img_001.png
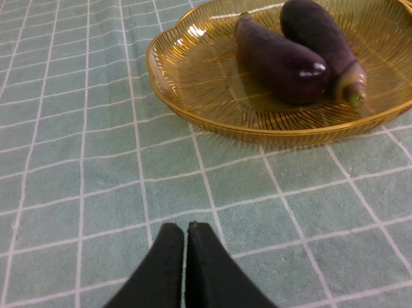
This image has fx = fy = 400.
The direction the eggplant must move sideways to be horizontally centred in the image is left.
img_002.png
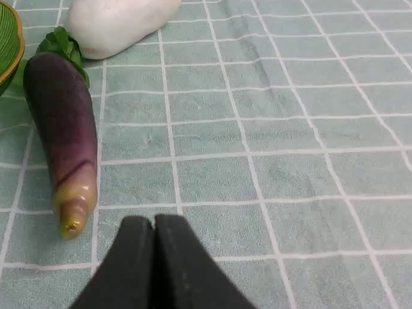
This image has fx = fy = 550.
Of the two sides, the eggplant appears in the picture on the left.
